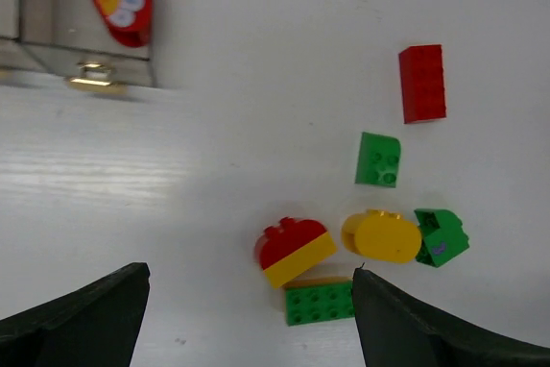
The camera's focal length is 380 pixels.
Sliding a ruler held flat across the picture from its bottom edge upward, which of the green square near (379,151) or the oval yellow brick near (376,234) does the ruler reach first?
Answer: the oval yellow brick
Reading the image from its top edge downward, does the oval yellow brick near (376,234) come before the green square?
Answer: no
